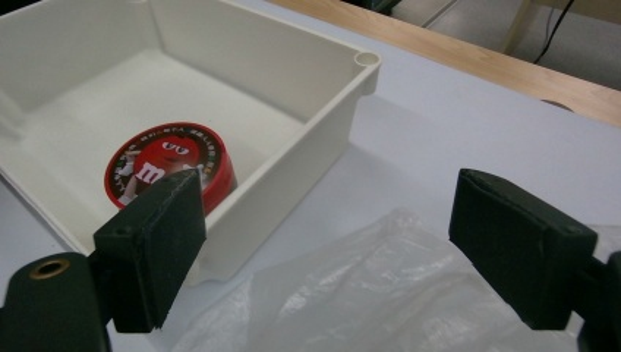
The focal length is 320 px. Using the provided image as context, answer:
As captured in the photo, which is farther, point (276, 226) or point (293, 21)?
point (293, 21)

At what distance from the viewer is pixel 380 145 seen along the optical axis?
0.28 m

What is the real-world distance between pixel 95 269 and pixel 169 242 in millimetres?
15

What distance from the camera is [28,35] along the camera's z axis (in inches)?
11.04

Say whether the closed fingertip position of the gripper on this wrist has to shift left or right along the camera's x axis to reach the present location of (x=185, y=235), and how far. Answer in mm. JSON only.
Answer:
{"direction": "left", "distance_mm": 41}

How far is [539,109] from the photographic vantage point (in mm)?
297

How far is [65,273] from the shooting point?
58 millimetres

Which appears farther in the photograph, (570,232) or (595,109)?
(595,109)

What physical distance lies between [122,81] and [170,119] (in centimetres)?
9.0

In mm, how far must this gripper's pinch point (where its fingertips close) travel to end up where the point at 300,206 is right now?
129

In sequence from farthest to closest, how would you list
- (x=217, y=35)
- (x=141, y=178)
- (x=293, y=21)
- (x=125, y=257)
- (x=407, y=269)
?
(x=293, y=21) → (x=217, y=35) → (x=407, y=269) → (x=141, y=178) → (x=125, y=257)

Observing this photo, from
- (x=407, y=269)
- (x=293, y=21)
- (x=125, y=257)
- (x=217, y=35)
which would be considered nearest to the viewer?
(x=125, y=257)

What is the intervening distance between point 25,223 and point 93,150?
2.99 inches

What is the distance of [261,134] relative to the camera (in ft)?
0.94

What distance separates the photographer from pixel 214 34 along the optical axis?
0.31 meters

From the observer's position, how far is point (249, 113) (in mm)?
306

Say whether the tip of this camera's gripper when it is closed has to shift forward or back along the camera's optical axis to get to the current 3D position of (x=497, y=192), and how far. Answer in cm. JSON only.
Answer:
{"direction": "back", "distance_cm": 3.4}

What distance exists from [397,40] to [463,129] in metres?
0.20

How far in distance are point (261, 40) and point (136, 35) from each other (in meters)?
0.18

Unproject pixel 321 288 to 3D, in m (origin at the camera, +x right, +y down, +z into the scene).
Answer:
(0.007, 0.071, 0.200)

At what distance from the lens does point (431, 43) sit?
41.6 centimetres

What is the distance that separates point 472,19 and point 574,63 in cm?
56.2

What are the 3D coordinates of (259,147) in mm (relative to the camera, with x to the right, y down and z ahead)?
(-43, -24, 277)

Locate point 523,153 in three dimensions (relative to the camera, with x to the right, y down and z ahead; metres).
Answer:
(0.179, -0.019, 0.264)

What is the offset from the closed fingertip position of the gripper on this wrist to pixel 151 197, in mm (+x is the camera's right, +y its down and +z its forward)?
(-47, -1, -36)

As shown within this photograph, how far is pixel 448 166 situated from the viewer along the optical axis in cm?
25.8

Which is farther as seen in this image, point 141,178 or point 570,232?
point 141,178
